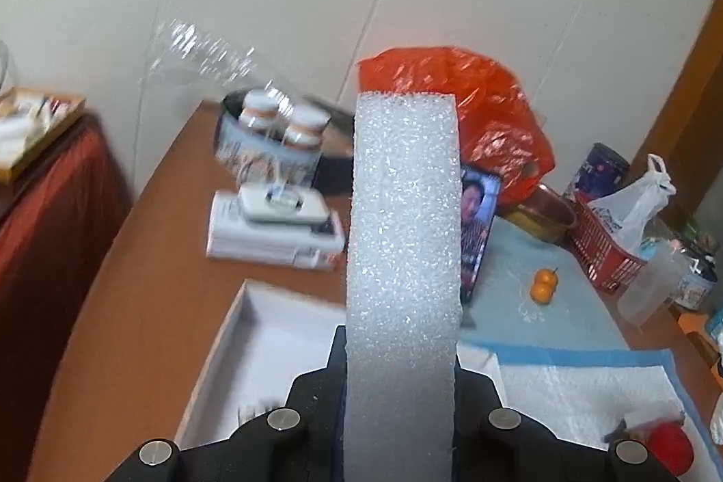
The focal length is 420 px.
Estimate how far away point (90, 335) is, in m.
0.279
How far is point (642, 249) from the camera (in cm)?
66.6
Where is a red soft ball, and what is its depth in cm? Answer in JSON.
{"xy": [666, 443], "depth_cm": 36.6}
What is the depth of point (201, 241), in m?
0.430
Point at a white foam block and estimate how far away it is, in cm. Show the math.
Location: (404, 223)
Edge pixels: (347, 319), (460, 321)
Size in pixels = sqrt((460 - 347)**2 + (321 - 319)**2) = 113 px
True size ~ 1.9 cm
Distance = focal length * true size / size in pixels = 420 * 1.9 / 113 = 7.1 cm
